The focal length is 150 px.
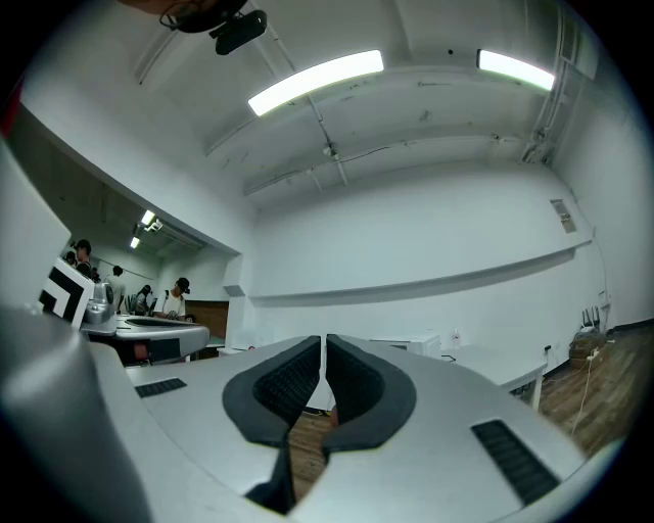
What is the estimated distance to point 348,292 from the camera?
1766 millimetres

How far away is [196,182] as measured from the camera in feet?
5.35

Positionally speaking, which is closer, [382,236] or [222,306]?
[382,236]

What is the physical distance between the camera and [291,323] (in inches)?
74.38

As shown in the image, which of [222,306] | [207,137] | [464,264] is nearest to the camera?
[464,264]

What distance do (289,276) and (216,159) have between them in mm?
2141

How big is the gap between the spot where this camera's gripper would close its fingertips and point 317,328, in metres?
1.82

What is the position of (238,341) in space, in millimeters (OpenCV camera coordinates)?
(-1036, 994, 1592)

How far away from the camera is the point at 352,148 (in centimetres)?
179.7

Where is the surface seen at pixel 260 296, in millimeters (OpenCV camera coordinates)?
(-917, 534, 2065)

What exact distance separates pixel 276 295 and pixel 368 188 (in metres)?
1.94

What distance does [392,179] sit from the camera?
6.370 ft

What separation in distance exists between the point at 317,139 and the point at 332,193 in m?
0.80

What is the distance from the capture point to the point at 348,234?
1.88 meters

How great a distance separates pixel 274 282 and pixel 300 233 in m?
0.78

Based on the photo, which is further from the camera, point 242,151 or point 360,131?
point 242,151

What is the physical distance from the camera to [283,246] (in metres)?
2.21

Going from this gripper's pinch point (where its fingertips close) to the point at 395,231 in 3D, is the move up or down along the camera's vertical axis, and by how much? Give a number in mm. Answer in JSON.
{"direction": "up", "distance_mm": 371}

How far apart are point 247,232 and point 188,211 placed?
39.51 inches

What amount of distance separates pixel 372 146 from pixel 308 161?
938 mm

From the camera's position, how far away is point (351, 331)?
63.00 inches

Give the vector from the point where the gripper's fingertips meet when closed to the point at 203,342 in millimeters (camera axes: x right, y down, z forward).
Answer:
(-111, 28, 10)

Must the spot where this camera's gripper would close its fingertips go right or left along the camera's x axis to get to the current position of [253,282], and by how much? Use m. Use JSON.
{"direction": "left", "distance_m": 1.058}

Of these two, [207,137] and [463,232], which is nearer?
[463,232]

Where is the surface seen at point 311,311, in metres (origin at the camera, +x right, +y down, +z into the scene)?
(-0.171, 0.644, 1.855)

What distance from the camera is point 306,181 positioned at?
2.21m

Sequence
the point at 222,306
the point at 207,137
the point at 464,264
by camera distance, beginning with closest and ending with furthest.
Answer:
1. the point at 464,264
2. the point at 207,137
3. the point at 222,306
